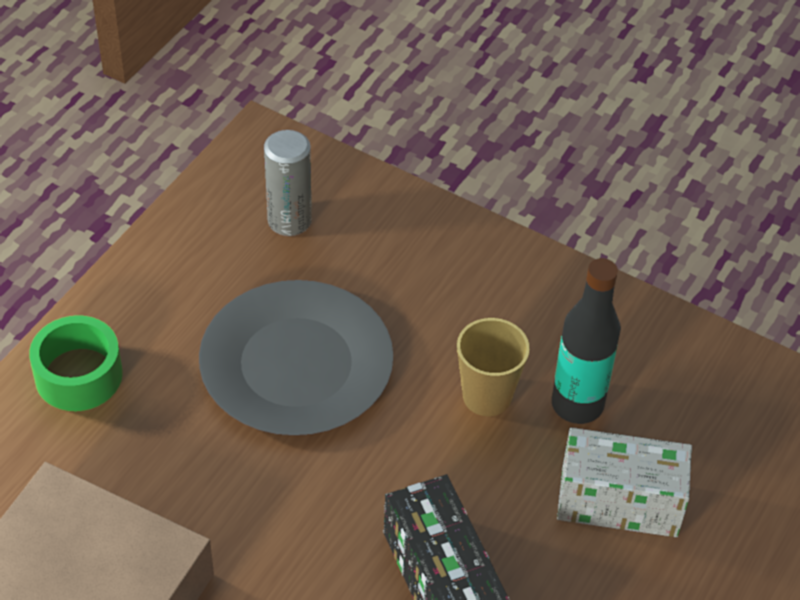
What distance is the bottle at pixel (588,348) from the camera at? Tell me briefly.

About 1.77 m.

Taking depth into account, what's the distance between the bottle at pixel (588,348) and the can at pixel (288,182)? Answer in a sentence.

The distance is about 0.42 m.

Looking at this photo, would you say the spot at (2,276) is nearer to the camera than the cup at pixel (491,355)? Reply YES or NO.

NO.

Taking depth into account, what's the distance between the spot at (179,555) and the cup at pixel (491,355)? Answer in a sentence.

That's roughly 0.43 m.

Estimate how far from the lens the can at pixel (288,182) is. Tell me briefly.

Depth: 1.96 m.

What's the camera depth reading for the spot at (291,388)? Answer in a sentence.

It's roughly 1.89 m from the lens.

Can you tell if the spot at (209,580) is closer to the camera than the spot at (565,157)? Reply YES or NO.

YES.

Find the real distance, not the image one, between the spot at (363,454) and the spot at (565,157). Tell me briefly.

Roughly 1.68 m.

